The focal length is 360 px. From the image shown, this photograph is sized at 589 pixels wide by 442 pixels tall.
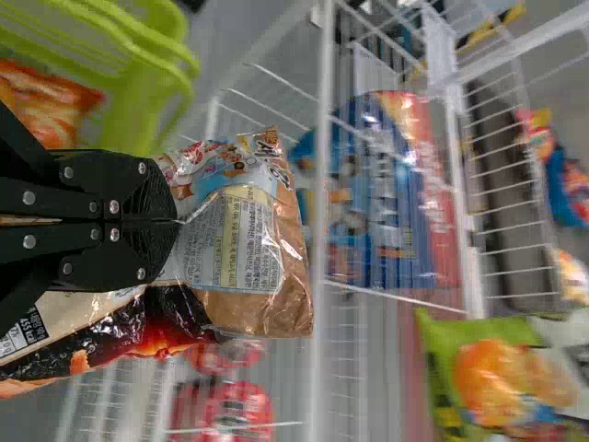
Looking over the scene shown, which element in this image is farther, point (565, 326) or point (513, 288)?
point (513, 288)

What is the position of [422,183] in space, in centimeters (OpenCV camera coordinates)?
(16.3, -4.6, 47.7)

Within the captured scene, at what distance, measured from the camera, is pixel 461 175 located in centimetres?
50.4

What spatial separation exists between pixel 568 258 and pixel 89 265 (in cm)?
147.0

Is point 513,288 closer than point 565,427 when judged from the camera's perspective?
No

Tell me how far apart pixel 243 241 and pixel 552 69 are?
1.815m

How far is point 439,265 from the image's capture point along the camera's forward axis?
0.460m

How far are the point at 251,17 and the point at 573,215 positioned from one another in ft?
5.204

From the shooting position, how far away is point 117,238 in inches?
5.22

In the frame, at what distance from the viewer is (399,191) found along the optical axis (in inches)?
18.42

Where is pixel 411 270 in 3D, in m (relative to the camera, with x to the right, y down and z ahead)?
(0.141, 0.064, 0.452)

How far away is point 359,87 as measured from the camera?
6.505 ft

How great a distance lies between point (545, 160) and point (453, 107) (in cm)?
100.8

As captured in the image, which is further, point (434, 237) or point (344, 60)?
point (344, 60)

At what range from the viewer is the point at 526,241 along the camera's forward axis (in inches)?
44.59

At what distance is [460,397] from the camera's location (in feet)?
1.043

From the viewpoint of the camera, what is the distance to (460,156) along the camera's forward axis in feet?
1.701

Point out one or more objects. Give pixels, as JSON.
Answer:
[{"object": "brown bag", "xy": [253, 312]}]
